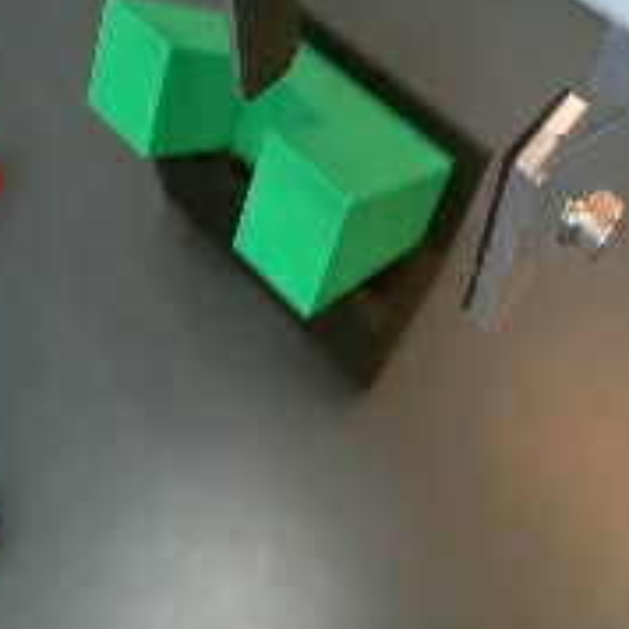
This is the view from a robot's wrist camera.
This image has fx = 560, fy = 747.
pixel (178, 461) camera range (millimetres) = 222
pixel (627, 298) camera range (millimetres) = 244
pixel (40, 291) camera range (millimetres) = 248
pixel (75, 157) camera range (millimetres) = 273
